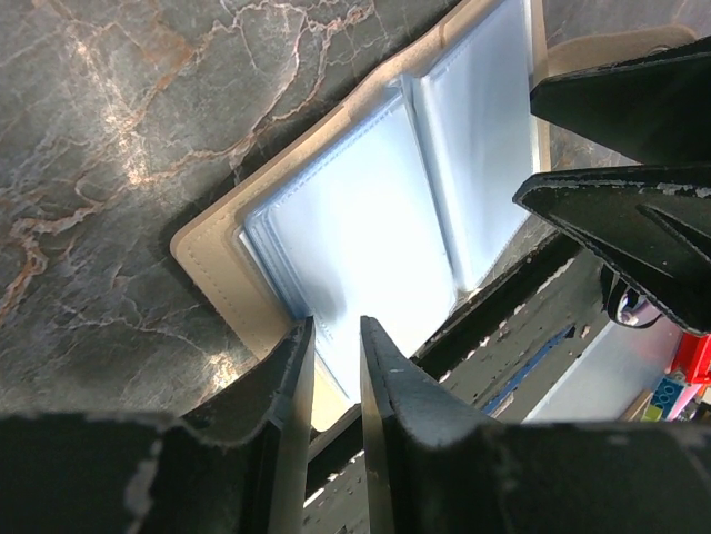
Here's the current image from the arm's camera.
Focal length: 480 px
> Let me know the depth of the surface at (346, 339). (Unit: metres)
0.16 m
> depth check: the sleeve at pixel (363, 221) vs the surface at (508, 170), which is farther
The surface at (508, 170)
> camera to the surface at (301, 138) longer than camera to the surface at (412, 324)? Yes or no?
No
